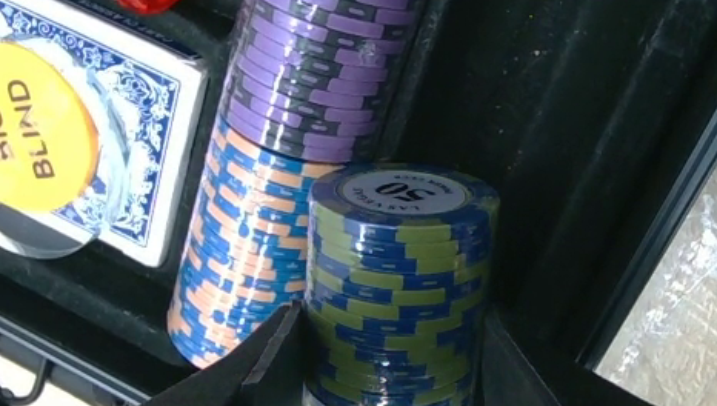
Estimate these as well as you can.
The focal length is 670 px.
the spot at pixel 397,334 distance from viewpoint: 127 millimetres
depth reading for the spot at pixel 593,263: 144 millimetres
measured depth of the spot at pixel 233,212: 160 millimetres
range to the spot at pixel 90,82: 182 millimetres
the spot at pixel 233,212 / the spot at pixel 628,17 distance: 102 millimetres
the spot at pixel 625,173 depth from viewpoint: 135 millimetres
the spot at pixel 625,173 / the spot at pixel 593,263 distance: 22 millimetres
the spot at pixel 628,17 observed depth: 145 millimetres
